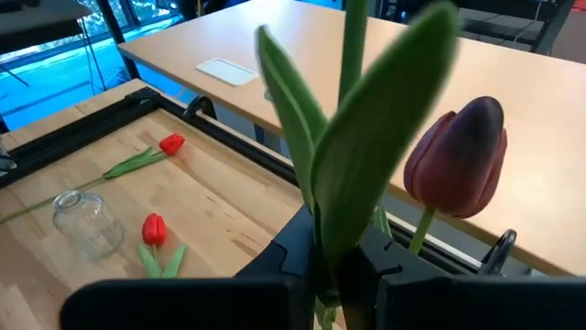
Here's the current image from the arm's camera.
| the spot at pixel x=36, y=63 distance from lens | 2804 mm |
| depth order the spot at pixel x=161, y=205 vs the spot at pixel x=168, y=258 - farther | the spot at pixel x=161, y=205 |
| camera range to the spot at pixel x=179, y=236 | 441 mm |
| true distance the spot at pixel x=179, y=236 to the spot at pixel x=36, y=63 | 3486 mm |
